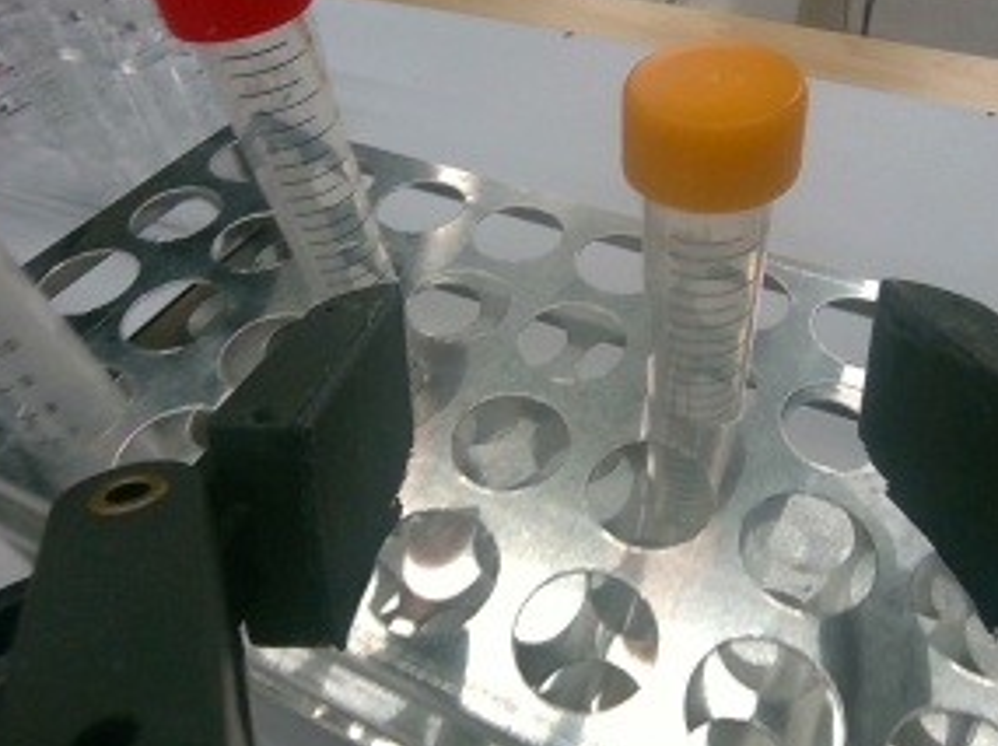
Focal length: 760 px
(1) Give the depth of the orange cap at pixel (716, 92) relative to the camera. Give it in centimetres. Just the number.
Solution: 8.3
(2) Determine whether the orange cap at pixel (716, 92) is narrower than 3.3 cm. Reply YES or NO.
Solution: YES.
